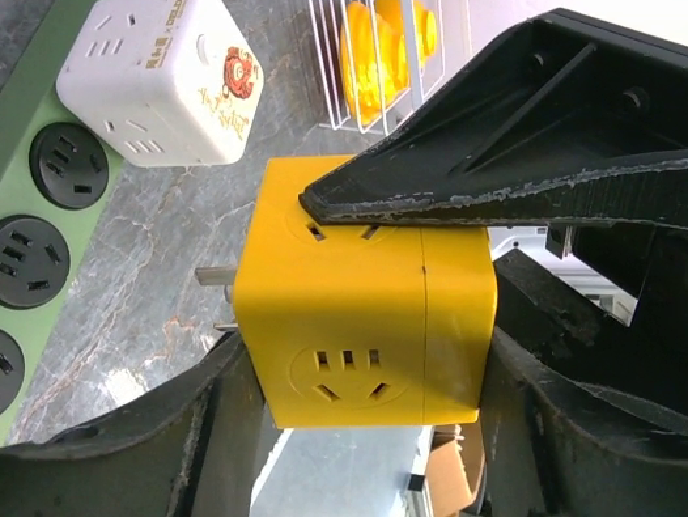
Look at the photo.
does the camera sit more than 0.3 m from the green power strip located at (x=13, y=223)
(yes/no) No
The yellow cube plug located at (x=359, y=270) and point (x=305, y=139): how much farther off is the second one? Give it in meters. 0.372
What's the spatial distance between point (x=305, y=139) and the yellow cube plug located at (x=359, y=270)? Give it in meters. 0.392
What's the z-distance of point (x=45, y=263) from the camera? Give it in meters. 0.212
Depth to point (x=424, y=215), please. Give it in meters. 0.119
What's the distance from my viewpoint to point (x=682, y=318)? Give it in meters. 0.146
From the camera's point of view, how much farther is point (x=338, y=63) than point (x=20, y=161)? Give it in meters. 0.320
